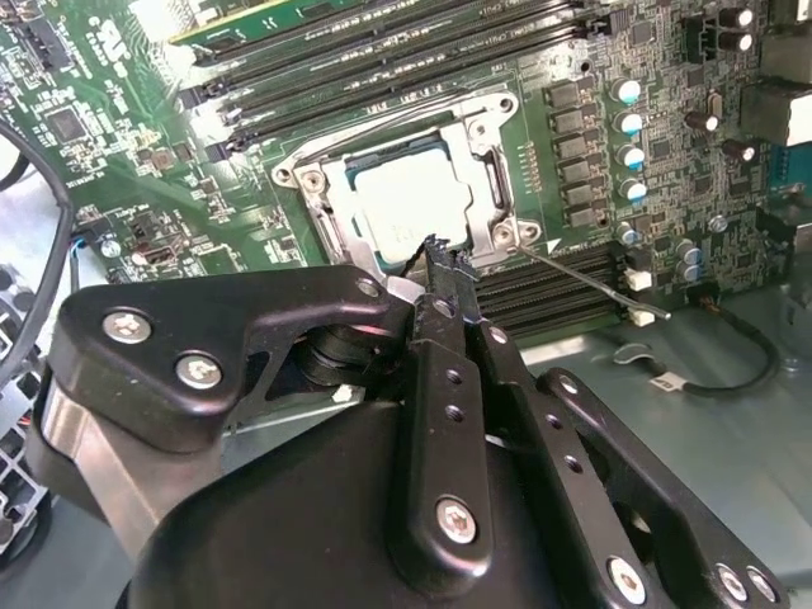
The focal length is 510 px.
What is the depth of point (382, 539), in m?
0.063
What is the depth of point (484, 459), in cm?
7.5
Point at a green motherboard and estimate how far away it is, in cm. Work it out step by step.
Location: (223, 136)
Endpoints: (55, 164), (768, 164)
Size in the image = 768 - 55 = 713 px
Actual size ≈ 29.7 cm
Distance = focal length · actual size / size in the image = 510 · 29.7 / 713 = 21.2 cm
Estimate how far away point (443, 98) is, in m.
0.193
